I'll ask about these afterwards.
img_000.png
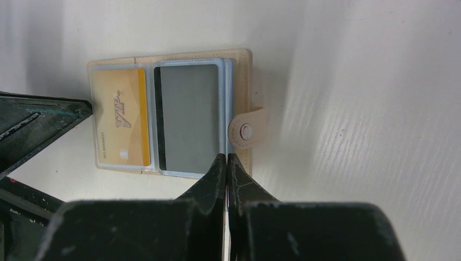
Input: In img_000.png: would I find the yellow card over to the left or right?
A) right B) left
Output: B
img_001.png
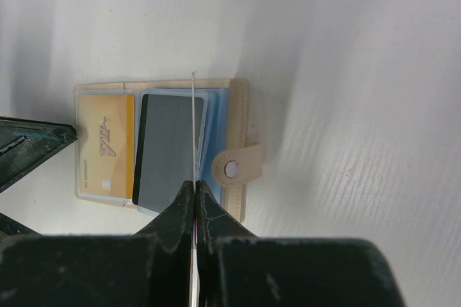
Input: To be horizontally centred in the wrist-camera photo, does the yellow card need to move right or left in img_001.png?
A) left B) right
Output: B
